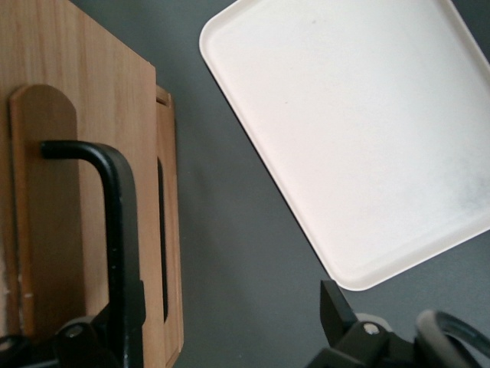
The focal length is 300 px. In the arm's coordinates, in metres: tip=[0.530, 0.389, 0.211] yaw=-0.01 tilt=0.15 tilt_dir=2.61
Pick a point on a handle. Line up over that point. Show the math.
Handle: at (119, 231)
Spot straight below the gripper: (265, 216)
Offset right in the picture ≈ -0.032 m
Offset up in the picture ≈ 0.039 m (measured parallel to the ground, though from here the point appears below the landing spot)
Picture right, in the arm's axes = (cos(yaw), sin(yaw)) = (cos(-0.01), sin(-0.01)) = (1.000, -0.010)
Picture up, in the arm's axes = (-sin(yaw), cos(yaw)) = (0.010, 1.000)
Move = offset right × picture right + offset up × picture up = -0.032 × (1.000, -0.010) + 0.039 × (0.010, 1.000) = (-0.032, 0.039) m
Goal = tip + move = (0.530, 0.389) + (-0.032, 0.039) = (0.498, 0.428) m
Distance to move = √((-0.032)² + 0.039²) = 0.050 m
Lined up before moving (within 0.02 m)? 0.050 ≥ 0.02, so no
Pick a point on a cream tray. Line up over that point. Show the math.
Cream tray: at (344, 123)
Spot straight below the gripper: (265, 216)
Offset right in the picture ≈ 0.099 m
Offset up in the picture ≈ 0.112 m
Picture right, in the arm's axes = (cos(yaw), sin(yaw)) = (cos(-0.01), sin(-0.01)) = (1.000, -0.010)
Picture up, in the arm's axes = (-sin(yaw), cos(yaw)) = (0.010, 1.000)
Move = offset right × picture right + offset up × picture up = 0.099 × (1.000, -0.010) + 0.112 × (0.010, 1.000) = (0.100, 0.111) m
Goal = tip + move = (0.530, 0.389) + (0.100, 0.111) = (0.630, 0.500) m
Distance to move = √(0.100² + 0.111²) = 0.149 m
Lined up before moving (within 0.02 m)? 0.149 ≥ 0.02, so no
